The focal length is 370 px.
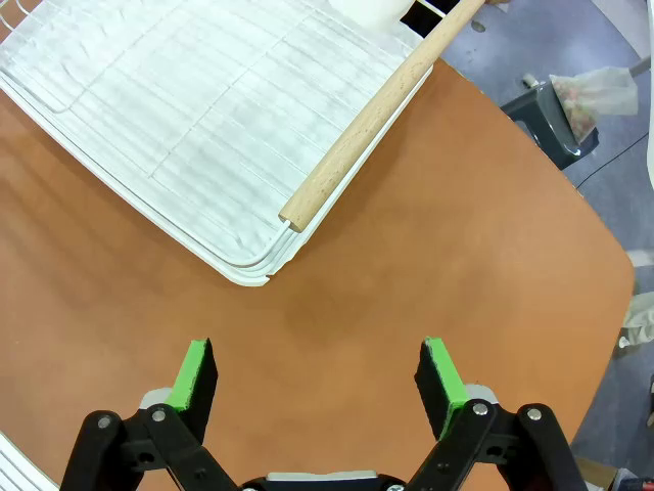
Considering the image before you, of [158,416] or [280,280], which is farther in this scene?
[280,280]

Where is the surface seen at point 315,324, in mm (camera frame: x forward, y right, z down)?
(307, -10, 61)

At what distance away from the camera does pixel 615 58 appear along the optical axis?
4.588 ft

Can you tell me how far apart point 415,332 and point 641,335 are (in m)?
1.53

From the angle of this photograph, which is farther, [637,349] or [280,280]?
[637,349]

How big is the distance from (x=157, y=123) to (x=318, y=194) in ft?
0.71

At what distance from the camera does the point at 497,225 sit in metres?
0.36

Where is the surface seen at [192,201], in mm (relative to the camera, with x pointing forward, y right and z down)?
(296, -113, -43)

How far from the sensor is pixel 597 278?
0.38m

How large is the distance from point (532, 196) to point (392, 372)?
0.823 feet

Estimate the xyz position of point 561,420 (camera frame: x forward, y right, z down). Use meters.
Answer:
(0.350, 0.284, 0.203)

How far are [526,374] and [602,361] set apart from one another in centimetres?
14.7

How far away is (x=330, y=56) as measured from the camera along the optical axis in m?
0.33

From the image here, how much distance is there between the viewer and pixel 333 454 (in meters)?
0.30

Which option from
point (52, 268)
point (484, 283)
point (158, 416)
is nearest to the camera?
point (158, 416)

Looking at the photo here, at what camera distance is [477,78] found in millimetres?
1117

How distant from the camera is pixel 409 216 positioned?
33.6 centimetres

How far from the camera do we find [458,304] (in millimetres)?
336

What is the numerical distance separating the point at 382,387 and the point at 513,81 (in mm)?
1305

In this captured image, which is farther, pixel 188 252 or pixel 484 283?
pixel 484 283

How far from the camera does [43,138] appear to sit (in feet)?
0.90

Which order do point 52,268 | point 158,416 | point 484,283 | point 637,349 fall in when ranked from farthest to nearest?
point 637,349 > point 484,283 > point 52,268 > point 158,416

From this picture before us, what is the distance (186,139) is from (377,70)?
0.650 feet
